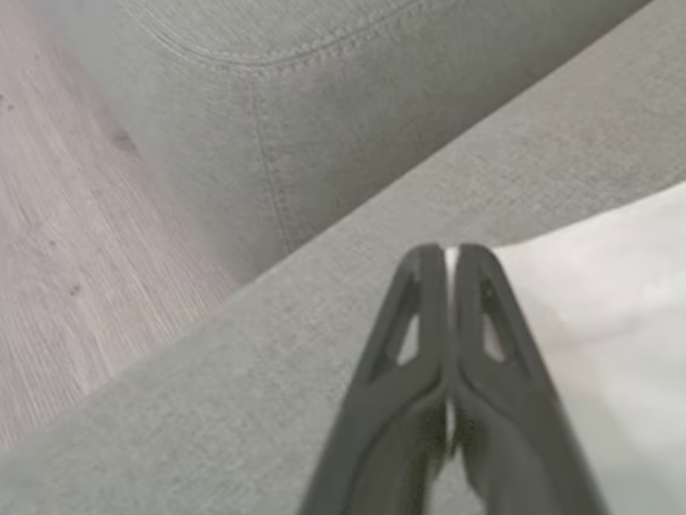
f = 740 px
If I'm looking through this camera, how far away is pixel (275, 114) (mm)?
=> 362 mm
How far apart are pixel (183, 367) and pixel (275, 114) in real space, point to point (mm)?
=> 162 mm
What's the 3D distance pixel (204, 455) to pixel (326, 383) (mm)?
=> 38 mm
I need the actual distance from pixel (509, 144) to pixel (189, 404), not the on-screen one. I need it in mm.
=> 134 mm
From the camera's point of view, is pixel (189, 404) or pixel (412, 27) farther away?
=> pixel (412, 27)
